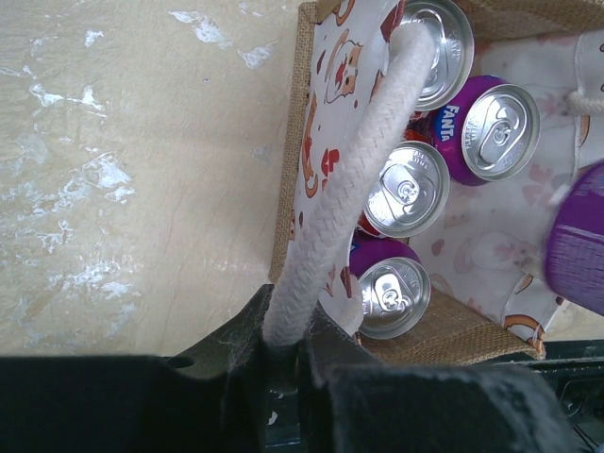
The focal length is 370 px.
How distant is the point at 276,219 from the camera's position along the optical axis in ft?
1.000

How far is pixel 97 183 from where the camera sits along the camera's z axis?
259mm

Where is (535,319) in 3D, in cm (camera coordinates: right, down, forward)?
(13.6, 5.3, 21.6)

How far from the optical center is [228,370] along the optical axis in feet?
0.215

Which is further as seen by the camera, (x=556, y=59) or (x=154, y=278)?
(x=154, y=278)

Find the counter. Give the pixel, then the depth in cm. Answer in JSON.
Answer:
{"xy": [142, 189], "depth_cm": 26.9}

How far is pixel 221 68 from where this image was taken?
0.262 meters

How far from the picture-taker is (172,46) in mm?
250

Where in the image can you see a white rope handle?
(359, 189)

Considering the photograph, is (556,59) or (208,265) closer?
(556,59)

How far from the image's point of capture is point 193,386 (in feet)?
0.137

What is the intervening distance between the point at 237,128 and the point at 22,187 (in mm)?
152

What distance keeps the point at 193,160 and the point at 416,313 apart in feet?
0.624

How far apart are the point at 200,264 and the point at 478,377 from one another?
284 mm

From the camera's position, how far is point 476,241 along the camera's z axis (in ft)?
0.904

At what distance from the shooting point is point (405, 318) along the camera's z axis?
225mm

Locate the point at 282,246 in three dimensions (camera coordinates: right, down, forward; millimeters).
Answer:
(-20, 14, 308)

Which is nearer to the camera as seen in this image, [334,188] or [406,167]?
[334,188]

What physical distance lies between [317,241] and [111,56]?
0.793ft
